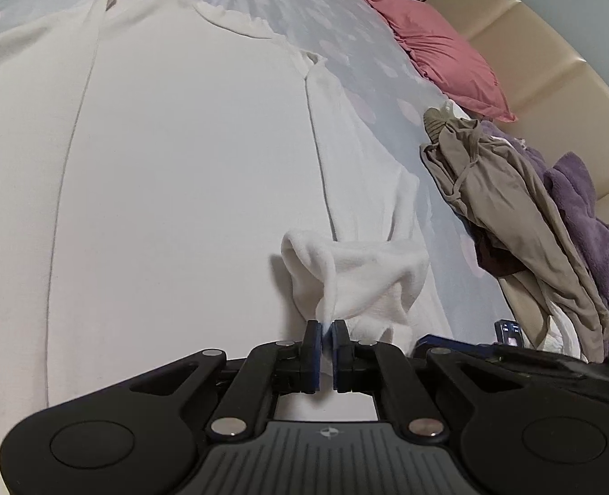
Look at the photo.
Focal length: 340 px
[request] Tell me the distance from the viewpoint to the white sweater at 183,164.
[reply] approx. 21.7 cm
[request] Looking at this photo, what's the depth of the point at 451,242?
[reply] approx. 41.6 cm
[request] Tell me the distance between the camera and the point at 265,210.
[reply] approx. 24.4 cm
[request] Tell me the distance from the viewpoint to the point at 111,134.
[reply] approx. 19.0 cm
